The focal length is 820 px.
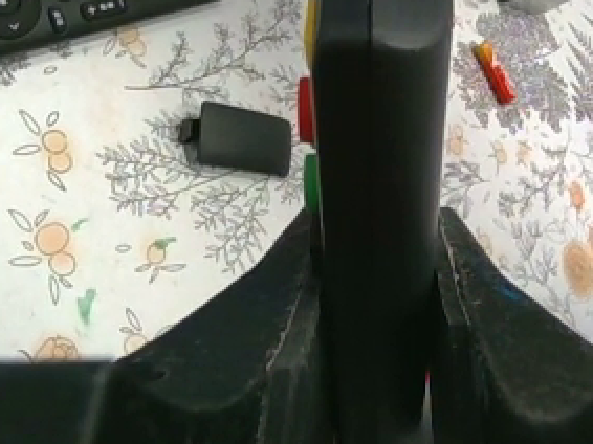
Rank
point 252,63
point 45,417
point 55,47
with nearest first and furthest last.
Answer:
point 45,417, point 55,47, point 252,63

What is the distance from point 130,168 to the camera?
33.6 centimetres

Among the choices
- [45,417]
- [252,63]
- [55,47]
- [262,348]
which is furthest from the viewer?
[252,63]

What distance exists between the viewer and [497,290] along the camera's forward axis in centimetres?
9.9

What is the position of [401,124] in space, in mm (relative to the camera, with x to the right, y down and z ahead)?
(10, -9, 76)

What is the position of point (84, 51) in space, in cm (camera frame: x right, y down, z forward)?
(-8.3, -6.8, 33.1)

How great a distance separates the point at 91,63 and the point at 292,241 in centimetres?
23.5

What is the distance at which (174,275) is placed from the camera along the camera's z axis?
0.340m

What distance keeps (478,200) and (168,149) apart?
21.7cm

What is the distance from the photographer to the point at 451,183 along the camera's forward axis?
1.561ft

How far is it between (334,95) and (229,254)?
288 mm

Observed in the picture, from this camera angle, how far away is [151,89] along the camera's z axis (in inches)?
13.78

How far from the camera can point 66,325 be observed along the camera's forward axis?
30.6 cm

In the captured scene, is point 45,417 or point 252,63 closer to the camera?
point 45,417

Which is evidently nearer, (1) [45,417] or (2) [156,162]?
(1) [45,417]

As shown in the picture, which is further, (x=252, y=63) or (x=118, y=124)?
(x=252, y=63)

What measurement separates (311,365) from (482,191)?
1.402ft

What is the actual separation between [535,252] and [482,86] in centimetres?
11.2

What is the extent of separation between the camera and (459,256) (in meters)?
0.112

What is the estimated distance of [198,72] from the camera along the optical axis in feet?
1.206

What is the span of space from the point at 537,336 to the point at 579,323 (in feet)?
1.593

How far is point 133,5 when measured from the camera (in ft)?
1.101

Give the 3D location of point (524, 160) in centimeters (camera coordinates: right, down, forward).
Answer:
(15.3, -4.1, 53.7)
